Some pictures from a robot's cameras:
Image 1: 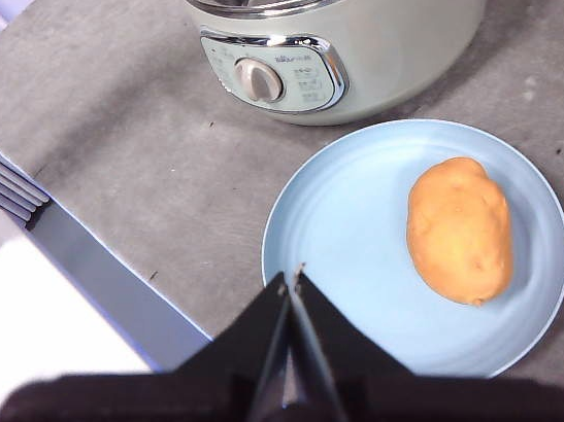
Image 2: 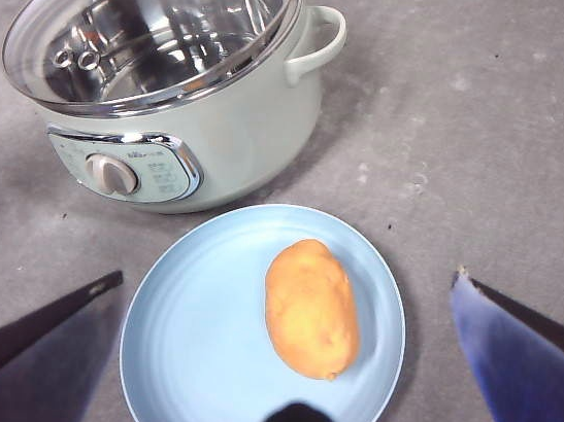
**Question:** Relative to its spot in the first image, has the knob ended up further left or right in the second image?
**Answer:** left

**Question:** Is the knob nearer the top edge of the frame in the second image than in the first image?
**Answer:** no

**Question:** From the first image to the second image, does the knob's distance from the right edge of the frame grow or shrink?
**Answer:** grow

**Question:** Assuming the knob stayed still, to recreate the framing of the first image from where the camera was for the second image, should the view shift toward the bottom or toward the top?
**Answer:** toward the bottom

